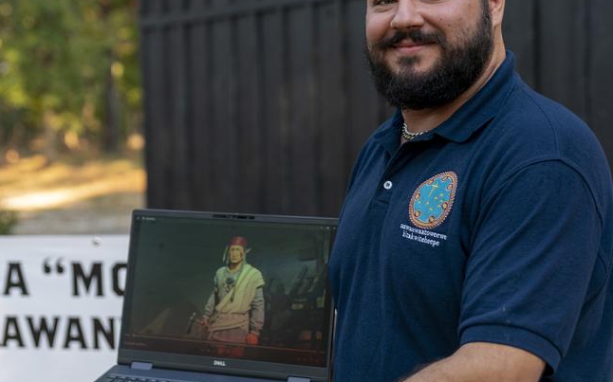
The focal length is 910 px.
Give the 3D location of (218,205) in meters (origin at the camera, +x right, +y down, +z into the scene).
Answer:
(-0.76, 0.12, 7.89)

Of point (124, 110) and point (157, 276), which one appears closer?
point (157, 276)

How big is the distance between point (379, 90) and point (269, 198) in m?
5.37

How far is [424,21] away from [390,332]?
24.9 inches

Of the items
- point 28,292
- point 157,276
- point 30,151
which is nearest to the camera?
point 157,276

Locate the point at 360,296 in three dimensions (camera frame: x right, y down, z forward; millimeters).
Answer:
(114, 224, 1939)

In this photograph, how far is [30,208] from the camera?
20793mm

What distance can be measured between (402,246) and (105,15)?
1117 inches

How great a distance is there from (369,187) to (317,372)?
53cm

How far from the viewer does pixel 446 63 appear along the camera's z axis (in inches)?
72.6

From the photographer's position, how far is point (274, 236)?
2.35 metres

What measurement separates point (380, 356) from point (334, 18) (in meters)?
5.08

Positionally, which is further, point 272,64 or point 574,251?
point 272,64

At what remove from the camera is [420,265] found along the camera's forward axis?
173 cm

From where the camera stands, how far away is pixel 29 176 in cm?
2766

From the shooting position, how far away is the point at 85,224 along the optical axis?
17.6 metres

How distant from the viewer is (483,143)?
1706mm

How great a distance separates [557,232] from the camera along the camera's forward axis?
1.54m

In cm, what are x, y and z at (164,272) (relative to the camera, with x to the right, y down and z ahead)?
(-38, 22, 246)

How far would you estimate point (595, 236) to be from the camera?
5.21ft

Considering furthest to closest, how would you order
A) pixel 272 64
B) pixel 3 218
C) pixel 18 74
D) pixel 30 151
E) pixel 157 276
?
1. pixel 30 151
2. pixel 18 74
3. pixel 3 218
4. pixel 272 64
5. pixel 157 276

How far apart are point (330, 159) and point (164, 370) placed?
4.59 metres
